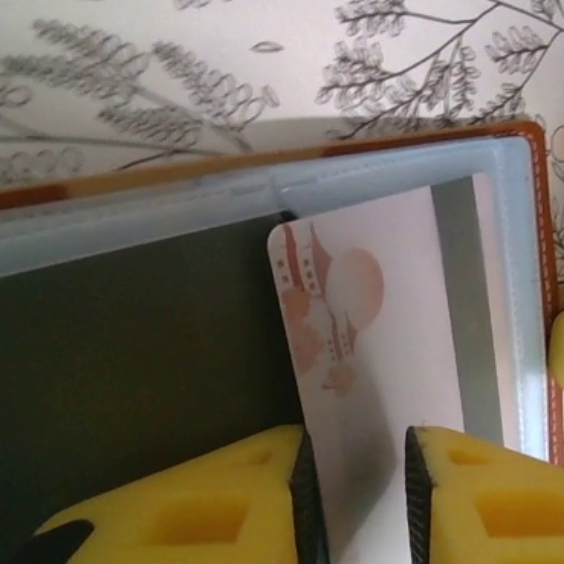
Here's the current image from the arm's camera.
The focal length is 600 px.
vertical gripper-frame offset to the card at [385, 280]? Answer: Up 2.2 cm
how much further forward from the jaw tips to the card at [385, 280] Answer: Roughly 1.6 cm
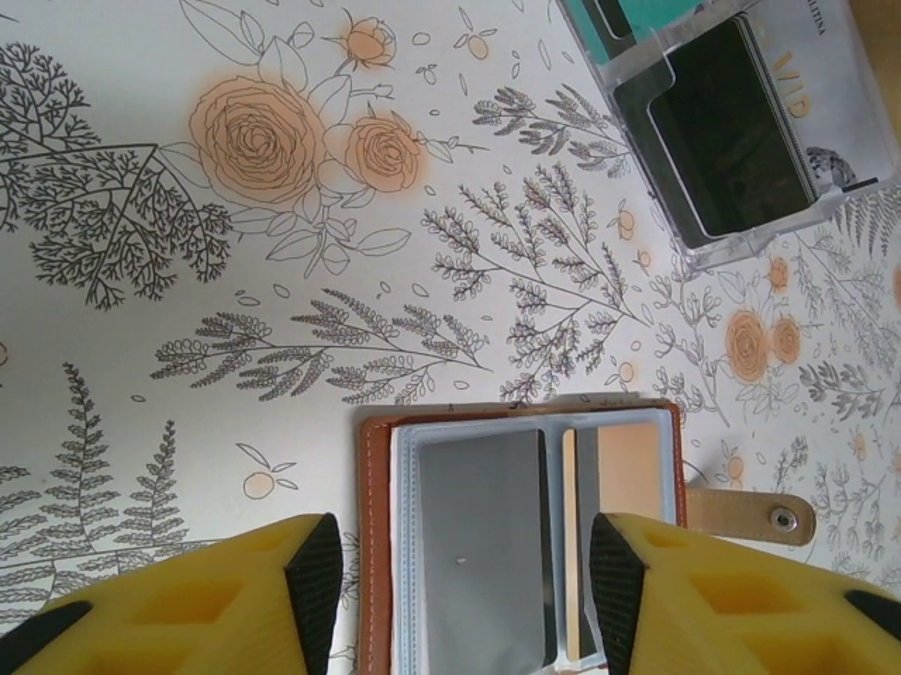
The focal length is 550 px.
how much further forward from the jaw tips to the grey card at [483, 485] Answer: Roughly 7.7 cm
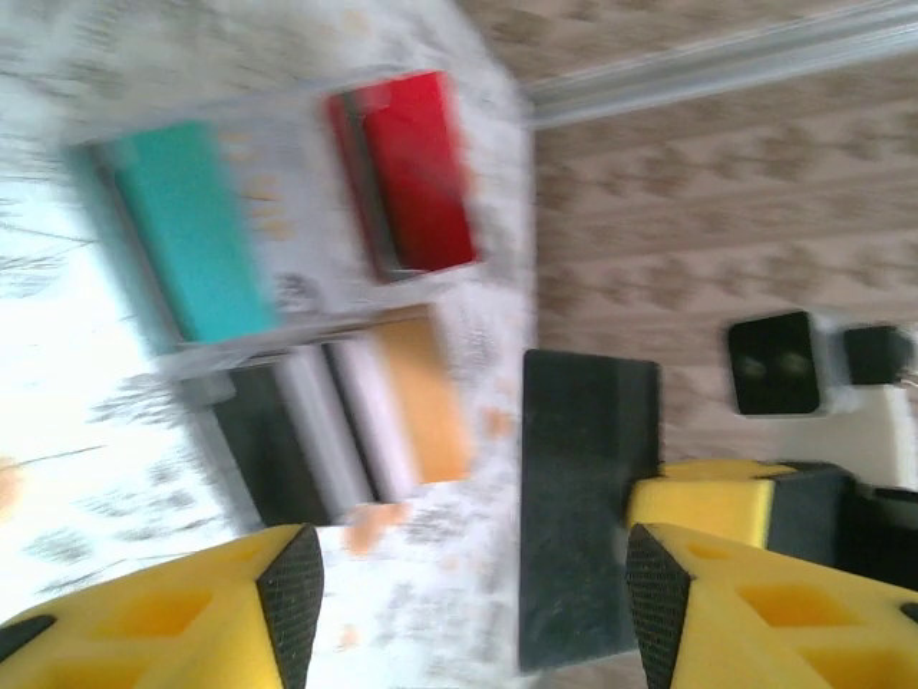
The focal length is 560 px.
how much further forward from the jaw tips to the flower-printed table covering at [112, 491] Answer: Roughly 10.1 cm
